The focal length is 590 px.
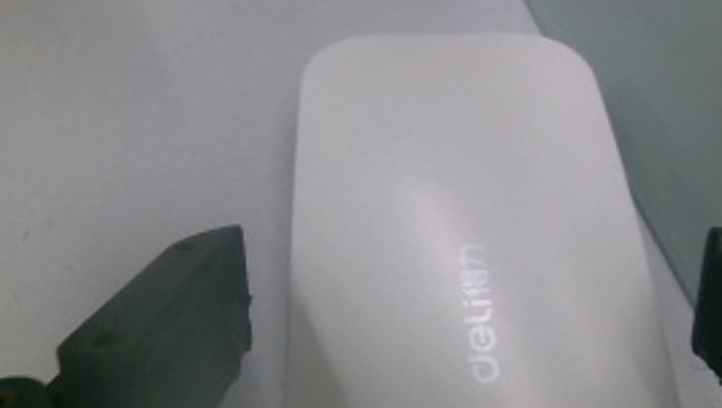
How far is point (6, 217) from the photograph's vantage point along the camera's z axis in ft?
0.452

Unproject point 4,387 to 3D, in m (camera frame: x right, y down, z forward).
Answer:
(-0.038, 0.020, 0.066)

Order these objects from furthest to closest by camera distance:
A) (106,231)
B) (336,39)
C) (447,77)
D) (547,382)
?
(336,39)
(106,231)
(447,77)
(547,382)

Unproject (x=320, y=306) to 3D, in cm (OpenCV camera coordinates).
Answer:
(-0.6, 1.5, 8.8)

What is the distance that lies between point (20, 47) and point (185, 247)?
0.104 meters

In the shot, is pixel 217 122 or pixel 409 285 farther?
pixel 217 122

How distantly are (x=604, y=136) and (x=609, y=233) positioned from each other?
0.091 ft

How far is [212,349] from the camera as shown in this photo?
83 millimetres

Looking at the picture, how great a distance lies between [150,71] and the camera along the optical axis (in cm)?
15.5

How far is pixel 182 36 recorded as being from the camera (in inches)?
6.29

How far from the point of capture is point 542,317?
0.083m

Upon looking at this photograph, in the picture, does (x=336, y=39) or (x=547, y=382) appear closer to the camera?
(x=547, y=382)

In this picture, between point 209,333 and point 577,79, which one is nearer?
point 209,333

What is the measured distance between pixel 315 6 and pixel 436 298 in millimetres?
106

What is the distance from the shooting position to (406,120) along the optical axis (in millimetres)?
100

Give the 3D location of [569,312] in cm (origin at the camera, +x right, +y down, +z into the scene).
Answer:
(3.1, 1.6, 8.4)

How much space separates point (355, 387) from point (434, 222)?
27 millimetres

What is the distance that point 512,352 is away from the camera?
81 mm

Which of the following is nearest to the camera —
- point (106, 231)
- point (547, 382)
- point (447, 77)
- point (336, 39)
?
point (547, 382)

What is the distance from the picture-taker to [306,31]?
160 mm

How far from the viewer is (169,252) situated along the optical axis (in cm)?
8.8

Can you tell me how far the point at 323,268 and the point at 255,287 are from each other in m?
0.042

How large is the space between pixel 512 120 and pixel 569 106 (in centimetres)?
2.0
